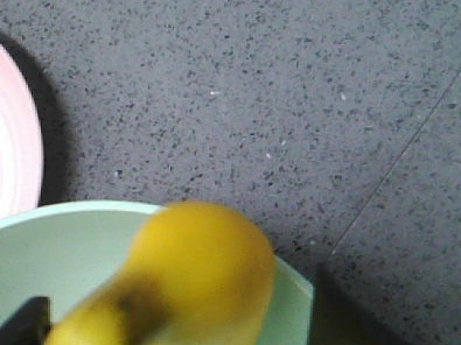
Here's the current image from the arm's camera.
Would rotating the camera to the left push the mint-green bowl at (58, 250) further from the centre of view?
no

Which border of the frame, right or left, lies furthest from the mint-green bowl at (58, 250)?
right

